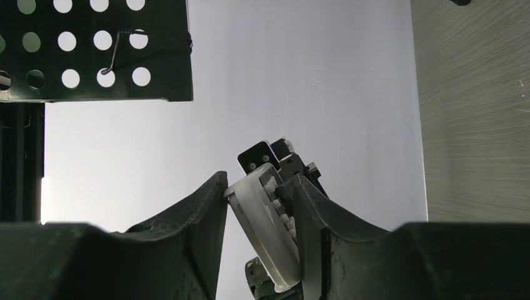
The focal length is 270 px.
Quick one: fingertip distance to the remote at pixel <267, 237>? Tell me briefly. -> 3.9 cm in a straight line.
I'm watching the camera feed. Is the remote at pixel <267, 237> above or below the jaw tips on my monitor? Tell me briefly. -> The remote at pixel <267, 237> appears below the jaw tips in the picture.
